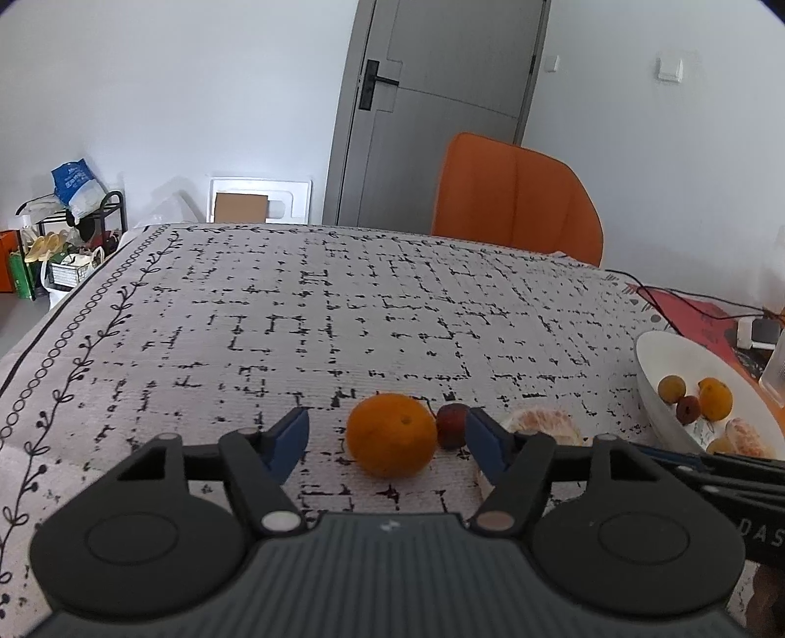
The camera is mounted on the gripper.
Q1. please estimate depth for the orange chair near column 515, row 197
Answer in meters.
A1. roughly 0.761 meters

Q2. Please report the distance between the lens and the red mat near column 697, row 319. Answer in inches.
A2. roughly 19.5 inches

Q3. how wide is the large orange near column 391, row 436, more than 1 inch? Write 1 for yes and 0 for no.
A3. 1

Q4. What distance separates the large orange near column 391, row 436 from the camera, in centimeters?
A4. roughly 15.6 centimeters

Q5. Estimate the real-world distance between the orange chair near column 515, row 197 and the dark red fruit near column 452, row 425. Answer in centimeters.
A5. roughly 72.0 centimeters

